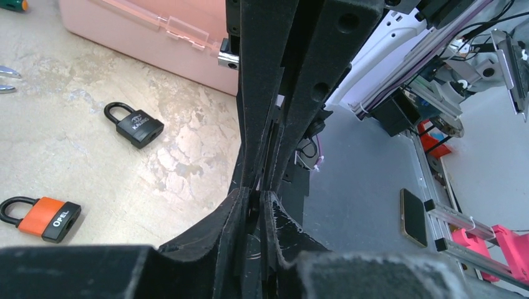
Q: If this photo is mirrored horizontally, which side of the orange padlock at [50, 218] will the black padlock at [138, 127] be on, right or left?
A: Left
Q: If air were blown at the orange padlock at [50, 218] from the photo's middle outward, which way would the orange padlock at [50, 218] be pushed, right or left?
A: Left
